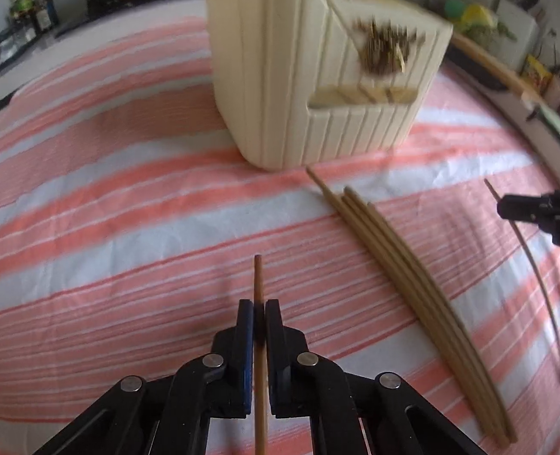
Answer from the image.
What's the depth to the surface at <122, 336>?
11.7 cm
What depth does the camera see the surface at <262, 255> at?
15.1 cm
Is the surface at <338, 199> nearer the camera than the surface at <379, 345>, or is it the reverse?
The surface at <379, 345>
